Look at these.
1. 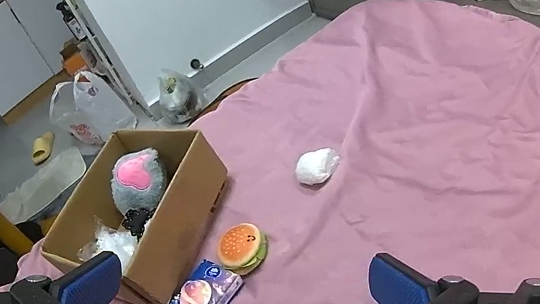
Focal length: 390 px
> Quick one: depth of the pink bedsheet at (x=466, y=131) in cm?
Around 40.1 cm.
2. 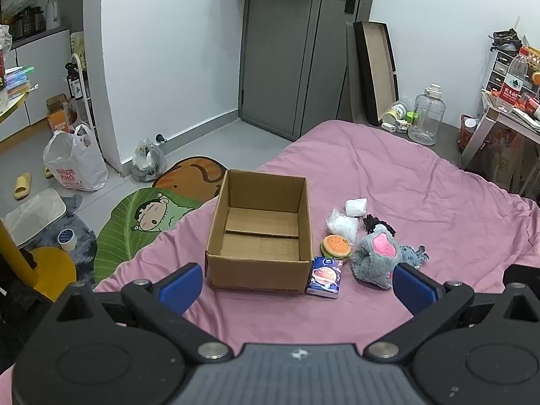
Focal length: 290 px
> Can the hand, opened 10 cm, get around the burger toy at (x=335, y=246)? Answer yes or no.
yes
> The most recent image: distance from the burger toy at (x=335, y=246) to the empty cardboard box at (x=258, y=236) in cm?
I get 14.2 cm.
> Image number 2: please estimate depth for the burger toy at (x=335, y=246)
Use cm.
Its depth is about 51.0 cm.
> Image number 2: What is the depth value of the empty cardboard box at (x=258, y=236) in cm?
Somewhere near 53.6 cm.
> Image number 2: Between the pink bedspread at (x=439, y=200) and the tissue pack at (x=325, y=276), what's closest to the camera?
Pretty sure it's the tissue pack.
